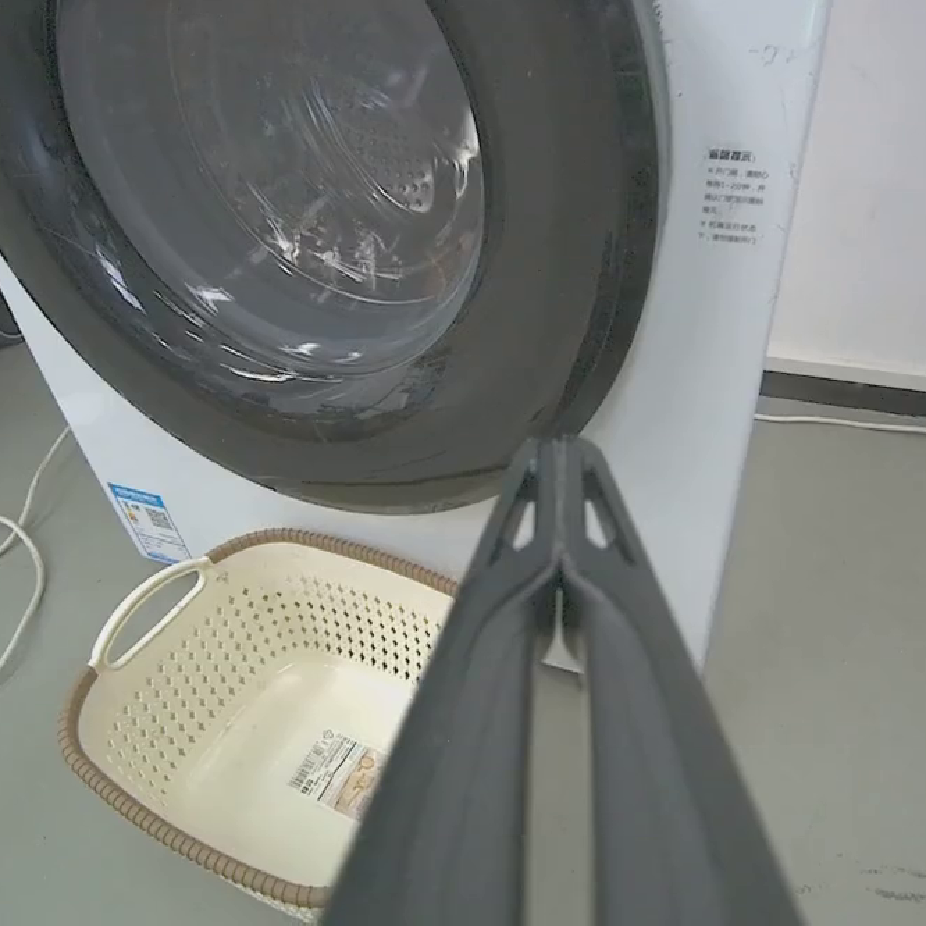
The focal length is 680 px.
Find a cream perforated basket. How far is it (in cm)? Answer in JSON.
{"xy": [228, 719], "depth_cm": 61.0}
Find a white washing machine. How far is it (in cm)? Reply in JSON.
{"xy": [376, 163], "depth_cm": 42.2}
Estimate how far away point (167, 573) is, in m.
0.546
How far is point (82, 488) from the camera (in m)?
0.892
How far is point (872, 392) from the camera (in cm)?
93.2
